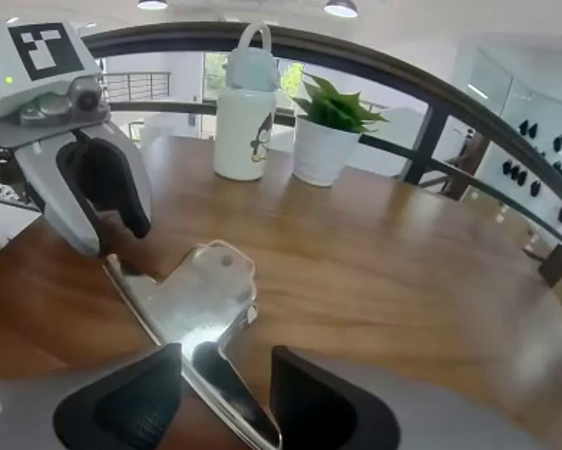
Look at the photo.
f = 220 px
The point at 406,215 is how far from the camera, in inches? Format: JSON -> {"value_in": 14.4}
If you stretched a string from the point at 145,171 straight to the point at 250,181, how long would it be, in inches? Format: JSON -> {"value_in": 7.0}
Guess how far the point at 169,326 is from the lens. (in inches) Format: JSON -> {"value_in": 4.4}
Check whether the distance from the camera to the point at 263,273 is below 20 inches. Format: JSON -> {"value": true}
The point at 145,171 or the point at 250,181: which one is nearer the camera? Format: JSON -> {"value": "point at 145,171"}
Which is nearer to the camera, would you say: the point at 103,182 or the point at 241,66? Format: JSON -> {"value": "point at 103,182"}
Can you estimate how far the point at 406,215 is from the point at 241,66, in inches? Format: JSON -> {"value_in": 13.3}
